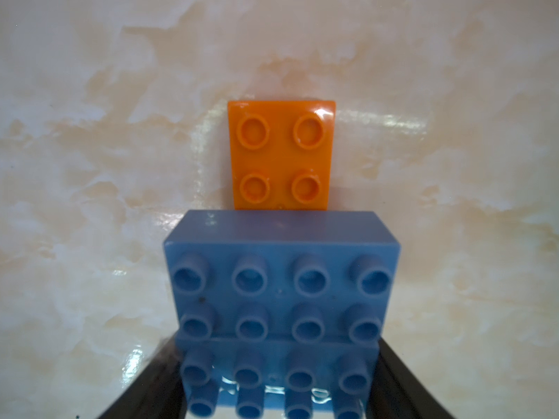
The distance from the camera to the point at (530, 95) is 8.2 centimeters.
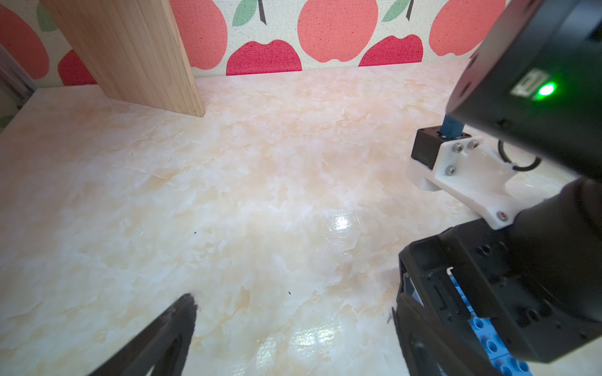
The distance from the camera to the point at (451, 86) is 48.9 centimeters.
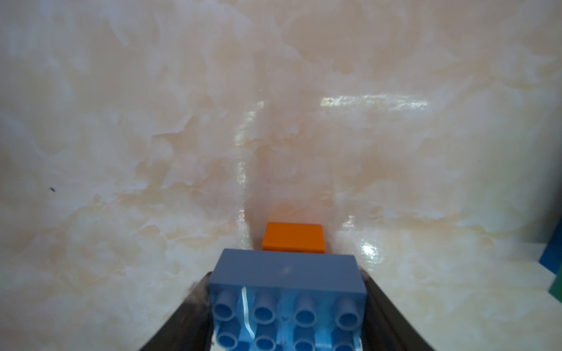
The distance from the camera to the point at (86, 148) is 10.7 centimeters.
